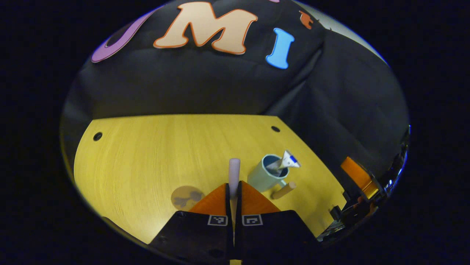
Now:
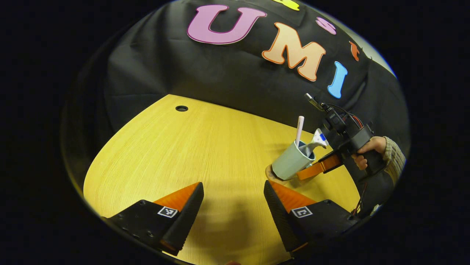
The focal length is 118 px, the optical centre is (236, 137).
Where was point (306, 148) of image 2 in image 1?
moved
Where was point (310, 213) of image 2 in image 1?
on the gripper
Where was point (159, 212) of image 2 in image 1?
on the gripper
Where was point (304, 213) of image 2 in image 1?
on the gripper
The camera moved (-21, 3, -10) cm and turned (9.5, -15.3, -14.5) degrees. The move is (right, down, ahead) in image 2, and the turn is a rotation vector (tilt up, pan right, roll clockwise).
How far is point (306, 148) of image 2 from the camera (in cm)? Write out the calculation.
Same point in image 1: it moved, so can't triangulate
Depth by eye ~ 26.1 cm
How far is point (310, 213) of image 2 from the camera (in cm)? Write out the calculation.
Same point in image 1: it moves with the camera, so can't triangulate
Depth by eye ~ 5.7 cm
